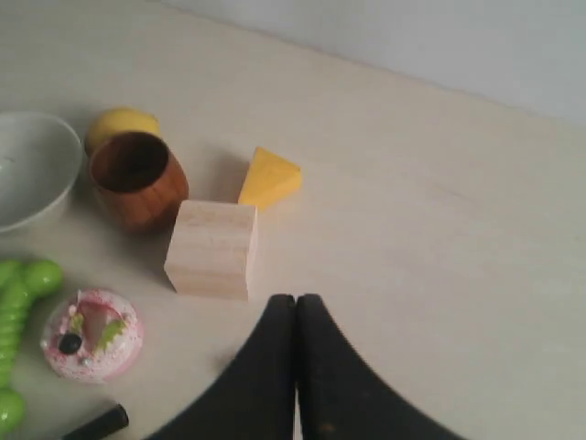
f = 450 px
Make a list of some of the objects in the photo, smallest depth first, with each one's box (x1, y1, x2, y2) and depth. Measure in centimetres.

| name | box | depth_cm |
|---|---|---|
| pink toy donut | [40, 289, 144, 383] | 31.9 |
| wooden block | [164, 201, 257, 300] | 34.3 |
| brown wooden cup | [89, 132, 189, 233] | 41.2 |
| yellow triangular block | [238, 148, 302, 209] | 41.4 |
| yellow toy lemon | [85, 107, 160, 156] | 41.6 |
| white bowl | [0, 112, 82, 233] | 43.6 |

